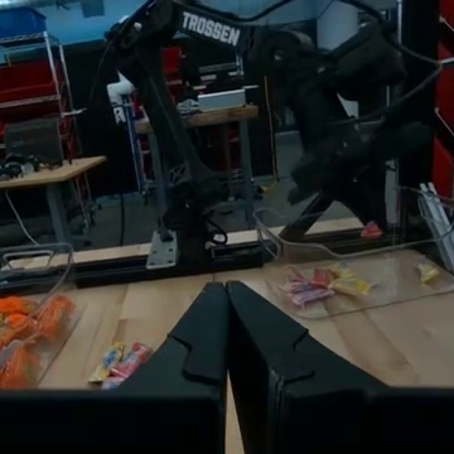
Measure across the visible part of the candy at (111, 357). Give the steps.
Physical size ≈ 5.6 cm
Endpoints: (93, 382), (123, 343)
Size in the image = √((123 − 93)² + (382 − 343)²) = 49 px
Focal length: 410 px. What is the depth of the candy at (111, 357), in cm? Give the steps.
Depth = focal length × physical size ÷ size in the image = 410 × 5.6 ÷ 49 = 46.9 cm
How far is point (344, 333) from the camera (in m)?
0.474
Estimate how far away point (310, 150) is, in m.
0.494
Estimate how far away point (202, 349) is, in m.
0.068
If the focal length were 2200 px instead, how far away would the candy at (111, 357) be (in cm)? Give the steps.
Depth = focal length × physical size ÷ size in the image = 2200 × 5.6 ÷ 49 = 251.4 cm
